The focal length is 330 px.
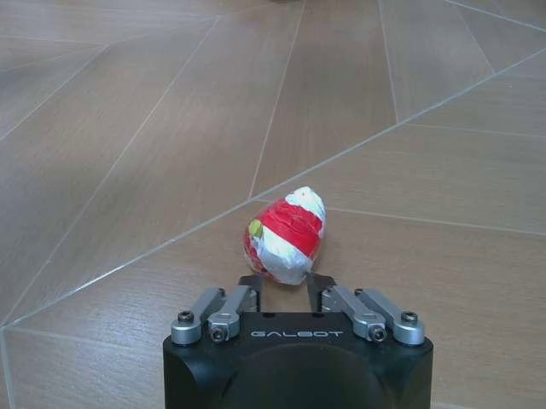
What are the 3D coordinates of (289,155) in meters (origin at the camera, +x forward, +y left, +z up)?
(0.333, -0.021, 0.051)

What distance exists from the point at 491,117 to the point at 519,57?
182 mm

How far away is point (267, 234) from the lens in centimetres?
21.0

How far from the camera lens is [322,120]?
1.220ft

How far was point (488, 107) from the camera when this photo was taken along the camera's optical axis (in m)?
0.387

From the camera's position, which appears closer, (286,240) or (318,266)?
(286,240)

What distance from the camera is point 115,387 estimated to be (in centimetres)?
19.7

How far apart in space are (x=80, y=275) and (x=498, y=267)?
311 millimetres

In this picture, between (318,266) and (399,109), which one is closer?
(318,266)

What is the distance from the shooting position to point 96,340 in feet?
0.705

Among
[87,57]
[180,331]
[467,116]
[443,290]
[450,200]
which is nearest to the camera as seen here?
[180,331]

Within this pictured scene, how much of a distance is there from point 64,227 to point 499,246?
0.352m

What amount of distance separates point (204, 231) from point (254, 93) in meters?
0.216

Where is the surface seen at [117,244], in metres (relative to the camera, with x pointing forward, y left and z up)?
(0.264, 0.120, -0.031)

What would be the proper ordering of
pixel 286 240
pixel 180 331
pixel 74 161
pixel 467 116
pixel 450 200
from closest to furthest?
pixel 180 331 → pixel 286 240 → pixel 450 200 → pixel 74 161 → pixel 467 116

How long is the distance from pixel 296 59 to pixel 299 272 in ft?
1.182

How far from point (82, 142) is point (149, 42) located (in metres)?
0.251

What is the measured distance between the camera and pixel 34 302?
23.2cm

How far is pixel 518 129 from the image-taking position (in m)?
0.359

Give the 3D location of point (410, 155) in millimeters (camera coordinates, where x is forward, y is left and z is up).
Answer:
(331, -142, 51)

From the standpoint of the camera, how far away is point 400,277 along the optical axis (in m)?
0.242

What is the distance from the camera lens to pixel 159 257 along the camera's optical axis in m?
0.255

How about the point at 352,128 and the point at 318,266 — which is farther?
the point at 352,128
